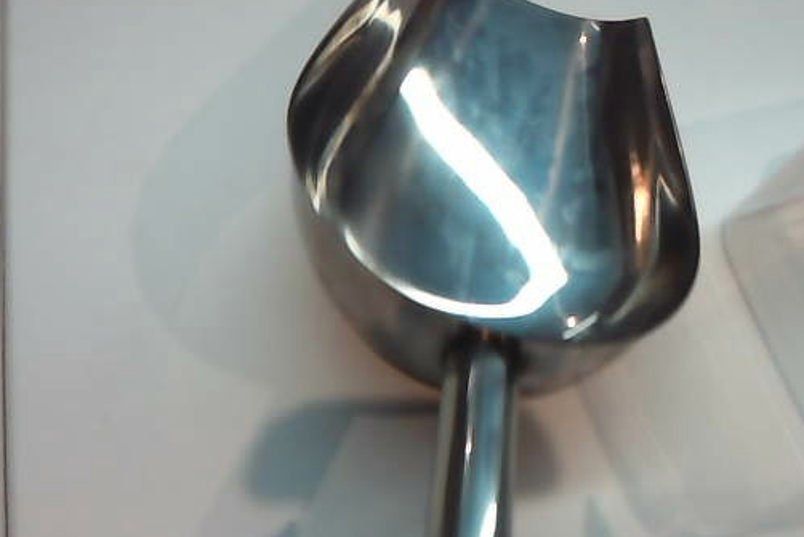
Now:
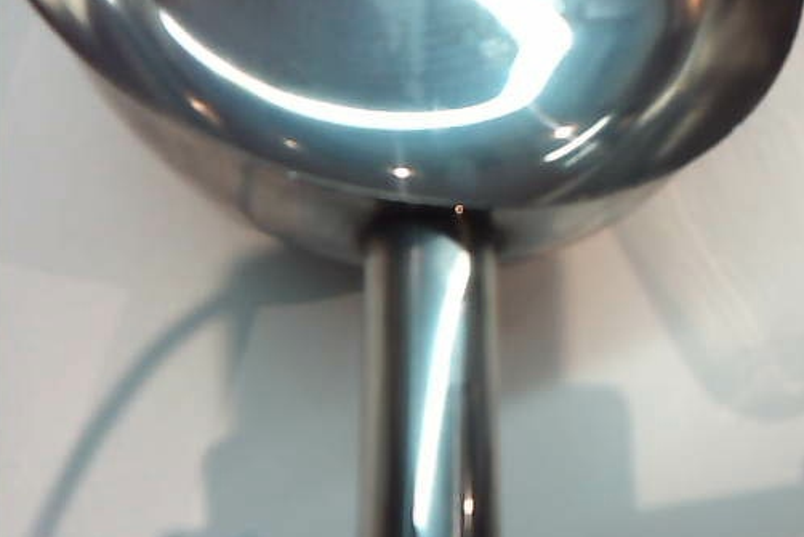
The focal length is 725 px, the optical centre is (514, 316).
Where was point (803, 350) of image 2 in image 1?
[713, 505]
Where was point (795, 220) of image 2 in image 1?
[708, 414]
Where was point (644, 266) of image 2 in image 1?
[603, 428]
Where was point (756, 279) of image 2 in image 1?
[680, 449]
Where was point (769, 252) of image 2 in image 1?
[689, 432]
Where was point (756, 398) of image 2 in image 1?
[679, 535]
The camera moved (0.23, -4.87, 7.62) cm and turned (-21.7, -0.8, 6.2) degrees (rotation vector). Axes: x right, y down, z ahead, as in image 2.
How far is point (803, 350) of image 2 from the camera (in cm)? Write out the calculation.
Same point in image 1: (713, 505)
Lens distortion: small
Corrected for the turn = (713, 505) rotated by (21.7, 0.8, -6.2) degrees = (724, 204)
Shift in y = 204 - 350 = -146 px
Pixels from centre = 204 - 316 = -112 px
Depth = (focal length * move down - pixels from centre * move ahead) / shift = (725 * (-4.87) - (-112) * 7.62) / (-146) = (-3530.75 - (-853.44)) / (-146) = -2677.31 / (-146) = 18.3 cm
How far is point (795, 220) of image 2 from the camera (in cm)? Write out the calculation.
Same point in image 1: (708, 414)
Lens distortion: small
Corrected for the turn = (708, 414) rotated by (21.7, 0.8, -6.2) degrees = (719, 112)
Shift in y = 112 - 220 = -108 px
Pixels from centre = 112 - 316 = -204 px
Depth = (focal length * move down - pixels from centre * move ahead) / shift = (725 * (-4.87) - (-204) * 7.62) / (-108) = (-3530.75 - (-1554.48)) / (-108) = -1976.27 / (-108) = 18.3 cm
